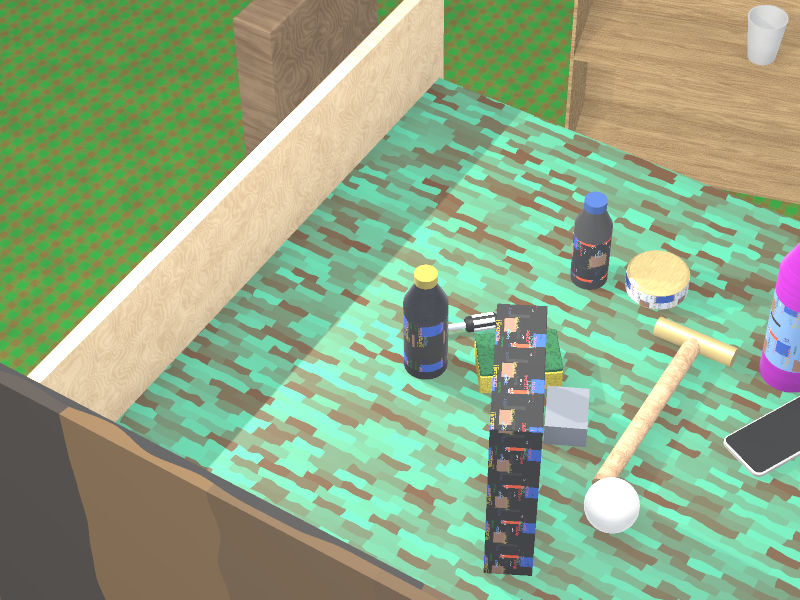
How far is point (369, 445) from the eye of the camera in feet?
7.502

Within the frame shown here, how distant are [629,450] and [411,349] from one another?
306 millimetres

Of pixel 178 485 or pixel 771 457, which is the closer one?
pixel 178 485

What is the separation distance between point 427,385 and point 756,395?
423 millimetres

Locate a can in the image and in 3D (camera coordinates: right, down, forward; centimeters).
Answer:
(657,279), at (34.4, -2.7, 242.9)

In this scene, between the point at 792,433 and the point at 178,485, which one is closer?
the point at 178,485

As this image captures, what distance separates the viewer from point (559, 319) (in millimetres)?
2429

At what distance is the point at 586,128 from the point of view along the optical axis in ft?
13.254

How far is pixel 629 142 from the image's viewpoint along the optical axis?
4007mm

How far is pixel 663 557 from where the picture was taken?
2167 millimetres

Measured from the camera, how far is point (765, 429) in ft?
7.504

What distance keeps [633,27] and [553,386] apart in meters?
1.701

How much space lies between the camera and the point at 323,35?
347.9 centimetres

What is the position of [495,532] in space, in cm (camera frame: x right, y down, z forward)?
(11.0, 26.8, 209.2)

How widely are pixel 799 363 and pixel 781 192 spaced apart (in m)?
1.658

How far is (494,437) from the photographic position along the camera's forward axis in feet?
6.443

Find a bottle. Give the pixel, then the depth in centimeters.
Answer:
(592, 243), 239.9 centimeters

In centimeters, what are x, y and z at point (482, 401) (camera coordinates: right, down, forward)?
(10.6, 13.0, 233.3)
